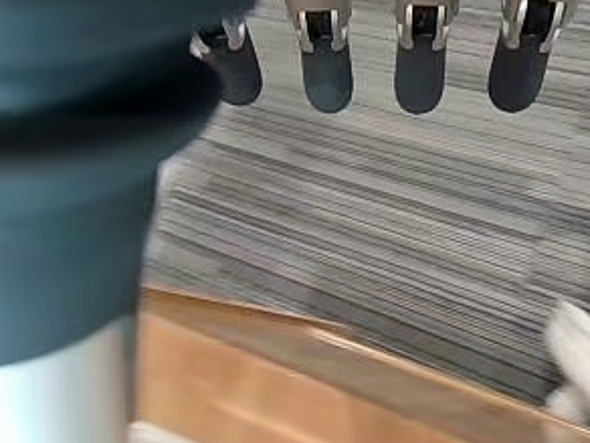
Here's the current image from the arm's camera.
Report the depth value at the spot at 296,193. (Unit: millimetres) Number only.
694
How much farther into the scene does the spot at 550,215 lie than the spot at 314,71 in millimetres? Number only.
372
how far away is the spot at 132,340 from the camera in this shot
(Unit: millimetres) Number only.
70
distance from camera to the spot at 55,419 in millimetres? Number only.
64
